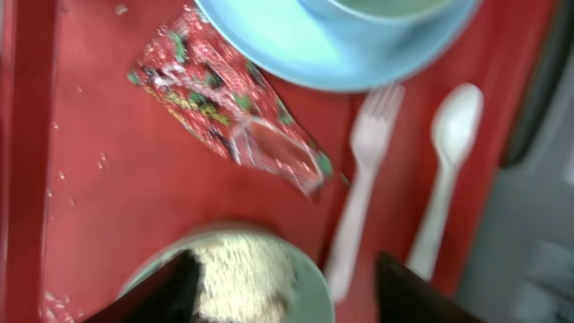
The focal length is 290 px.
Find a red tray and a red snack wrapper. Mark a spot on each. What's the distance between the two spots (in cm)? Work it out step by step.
Red tray: at (124, 207), depth ≈ 17.6 cm
Red snack wrapper: at (212, 89), depth ≈ 17.1 cm
Offset across the image ≈ 9.0 cm
Depth offset = 17.6 − 17.1 = 0.5 cm
Total distance = √(offset across the image² + depth offset²) = √(9.0² + 0.5²) = 9.0 cm
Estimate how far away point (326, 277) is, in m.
0.209
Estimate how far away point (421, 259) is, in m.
0.221
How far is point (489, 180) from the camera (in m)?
0.213
